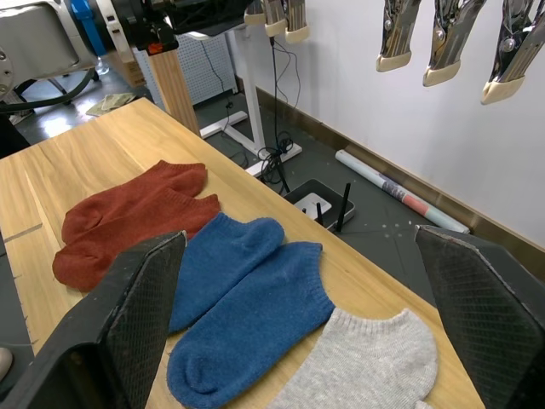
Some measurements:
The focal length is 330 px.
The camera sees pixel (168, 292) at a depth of 8.8 centimetres.
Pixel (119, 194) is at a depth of 43.4 centimetres.
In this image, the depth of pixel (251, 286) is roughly 30.2 centimetres.
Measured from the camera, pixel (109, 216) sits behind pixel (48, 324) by 8.2 centimetres.
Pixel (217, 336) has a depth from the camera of 28.3 centimetres.
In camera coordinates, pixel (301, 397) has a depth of 24.3 centimetres.
